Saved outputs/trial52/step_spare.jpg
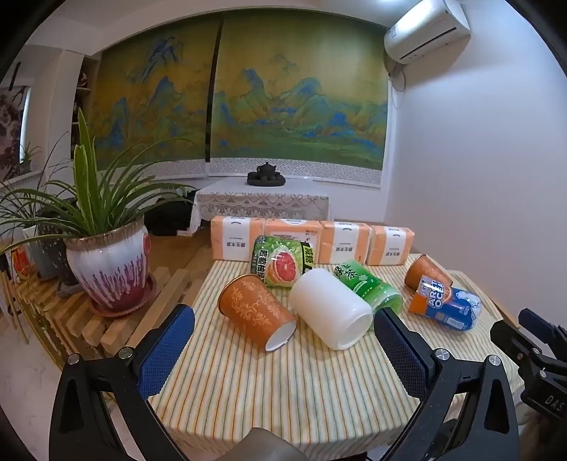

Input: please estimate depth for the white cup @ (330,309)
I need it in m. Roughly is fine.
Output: about 0.24 metres
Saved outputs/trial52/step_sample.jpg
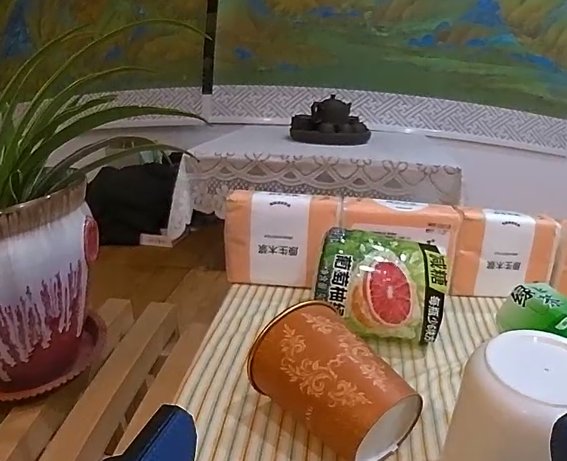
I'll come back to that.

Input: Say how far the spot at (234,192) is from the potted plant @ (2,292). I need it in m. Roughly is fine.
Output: about 0.25 metres
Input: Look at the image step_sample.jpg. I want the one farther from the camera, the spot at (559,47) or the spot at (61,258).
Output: the spot at (559,47)
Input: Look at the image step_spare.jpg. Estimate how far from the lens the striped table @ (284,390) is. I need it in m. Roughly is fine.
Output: about 0.19 metres
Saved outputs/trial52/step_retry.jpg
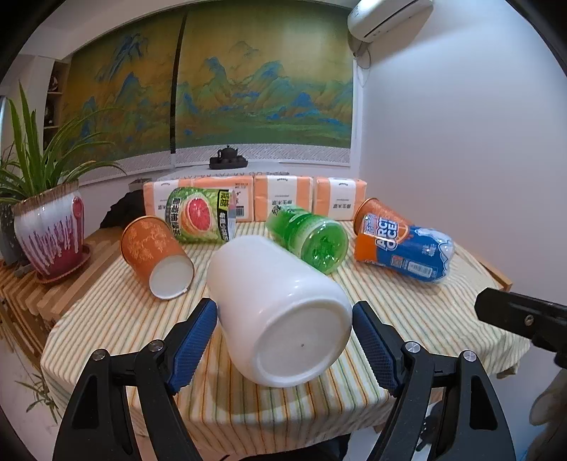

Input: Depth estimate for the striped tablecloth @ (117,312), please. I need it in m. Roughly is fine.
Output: about 0.17 metres
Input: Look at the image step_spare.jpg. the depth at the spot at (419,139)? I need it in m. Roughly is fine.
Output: about 1.24 metres
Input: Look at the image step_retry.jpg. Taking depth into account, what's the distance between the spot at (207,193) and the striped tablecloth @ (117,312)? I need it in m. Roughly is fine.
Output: about 0.20 metres
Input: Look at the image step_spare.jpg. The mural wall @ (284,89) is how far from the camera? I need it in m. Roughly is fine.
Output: about 1.43 metres
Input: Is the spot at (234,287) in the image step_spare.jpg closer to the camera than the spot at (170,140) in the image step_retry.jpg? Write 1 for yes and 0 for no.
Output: 1
